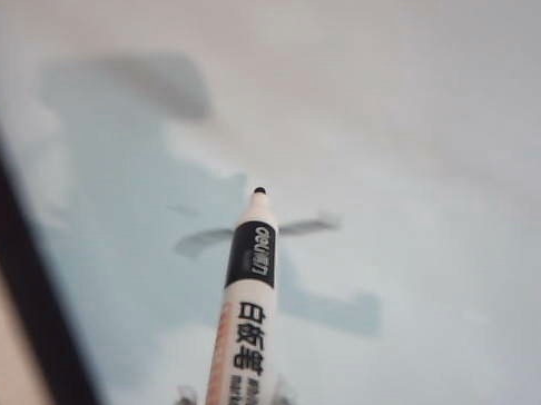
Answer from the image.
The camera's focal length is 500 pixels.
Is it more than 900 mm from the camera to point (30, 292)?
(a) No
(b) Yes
a
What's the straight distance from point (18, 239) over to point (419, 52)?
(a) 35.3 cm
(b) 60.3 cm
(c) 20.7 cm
a
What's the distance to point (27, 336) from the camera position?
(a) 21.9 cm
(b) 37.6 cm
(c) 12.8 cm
b
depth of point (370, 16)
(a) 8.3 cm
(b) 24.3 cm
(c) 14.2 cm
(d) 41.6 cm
d
